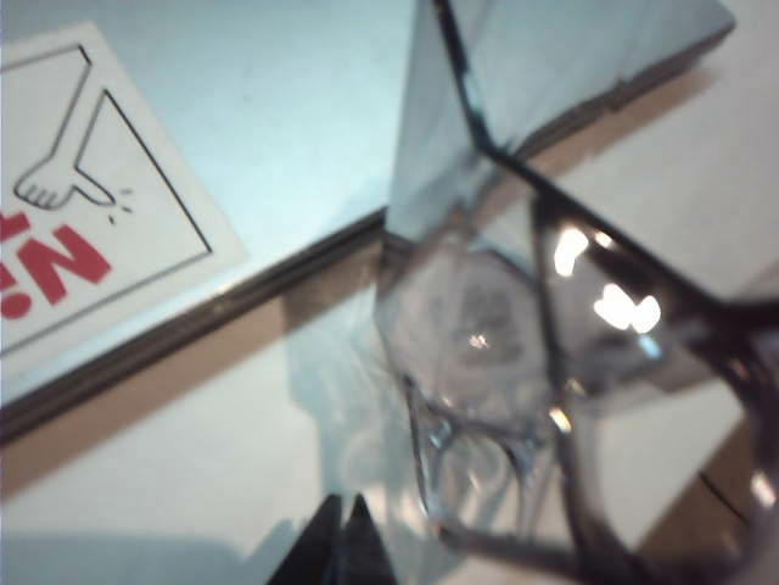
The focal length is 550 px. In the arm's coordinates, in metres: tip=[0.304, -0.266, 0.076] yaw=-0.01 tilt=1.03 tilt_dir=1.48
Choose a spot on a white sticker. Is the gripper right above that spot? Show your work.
White sticker: pixel (112, 228)
Going straight down, the gripper lands at: (332, 544)
Gap right in the image ≈ -0.062 m
Gap up in the image ≈ 0.067 m
Image right, in the arm's axes = (cos(yaw), sin(yaw)) = (cos(-0.01), sin(-0.01)) = (1.000, -0.010)
Image up, in the arm's axes = (-sin(yaw), cos(yaw)) = (0.010, 1.000)
Move = gap right * image right + gap up * image up = -0.062 * (1.000, -0.010) + 0.067 * (0.010, 1.000) = (-0.061, 0.068) m
New position = tip + move = (0.304, -0.266) + (-0.061, 0.068) = (0.243, -0.198) m
Distance to move = sqrt((-0.061)^2 + 0.068^2) = 0.091 m
Lined up (within 0.02 m)? 0.091 >= 0.02, so no
